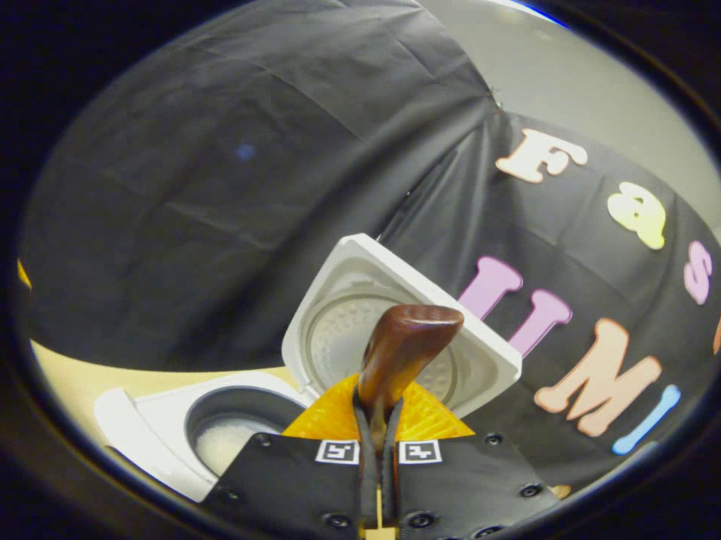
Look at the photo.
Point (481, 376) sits 184 millimeters from the camera.
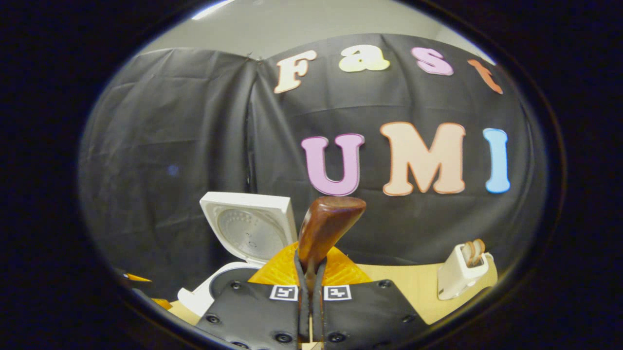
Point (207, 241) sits 642 millimeters from the camera.
